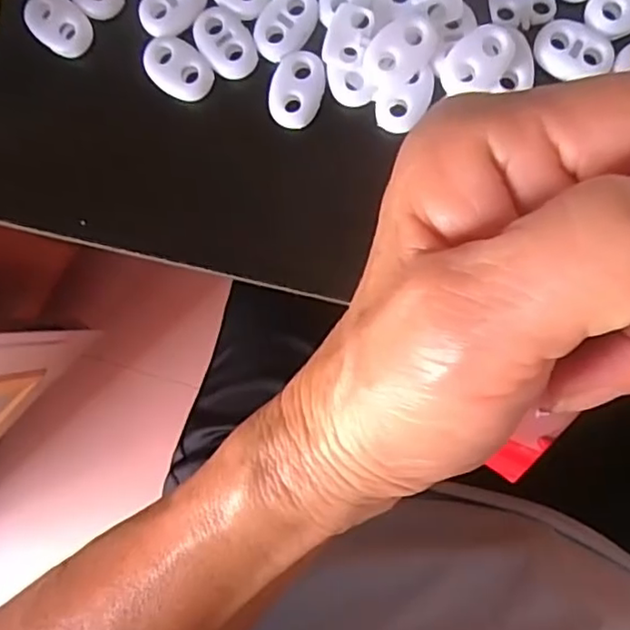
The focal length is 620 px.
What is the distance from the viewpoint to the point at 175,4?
0.19 m

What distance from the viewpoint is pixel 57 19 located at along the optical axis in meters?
0.19

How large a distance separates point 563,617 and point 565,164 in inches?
7.32

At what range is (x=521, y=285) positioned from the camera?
0.10 meters

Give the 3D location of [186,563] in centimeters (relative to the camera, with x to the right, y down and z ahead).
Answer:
(-3.3, 6.4, 15.9)

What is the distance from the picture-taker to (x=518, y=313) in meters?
0.10

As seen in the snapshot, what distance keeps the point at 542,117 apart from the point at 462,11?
0.09 m

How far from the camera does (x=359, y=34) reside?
0.589ft

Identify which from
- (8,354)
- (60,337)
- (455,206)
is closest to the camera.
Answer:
(455,206)

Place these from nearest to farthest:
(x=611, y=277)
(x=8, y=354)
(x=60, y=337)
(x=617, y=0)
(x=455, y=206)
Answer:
(x=611, y=277)
(x=455, y=206)
(x=617, y=0)
(x=8, y=354)
(x=60, y=337)

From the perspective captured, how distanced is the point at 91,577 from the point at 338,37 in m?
0.17

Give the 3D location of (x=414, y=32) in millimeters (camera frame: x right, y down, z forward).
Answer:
(28, -80, 175)

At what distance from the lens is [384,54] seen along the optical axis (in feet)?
0.57

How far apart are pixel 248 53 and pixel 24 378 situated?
2.335ft

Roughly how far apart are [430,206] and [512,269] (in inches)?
1.02

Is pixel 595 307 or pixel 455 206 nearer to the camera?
pixel 595 307

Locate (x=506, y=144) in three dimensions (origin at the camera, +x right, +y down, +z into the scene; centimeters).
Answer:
(3.5, -3.1, 11.2)

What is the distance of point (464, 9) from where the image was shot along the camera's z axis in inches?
7.07

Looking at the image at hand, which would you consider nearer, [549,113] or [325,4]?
[549,113]

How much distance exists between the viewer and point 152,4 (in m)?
0.19

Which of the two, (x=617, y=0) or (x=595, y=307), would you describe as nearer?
(x=595, y=307)

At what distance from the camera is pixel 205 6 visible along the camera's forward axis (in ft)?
0.63

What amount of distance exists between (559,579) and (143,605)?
166mm
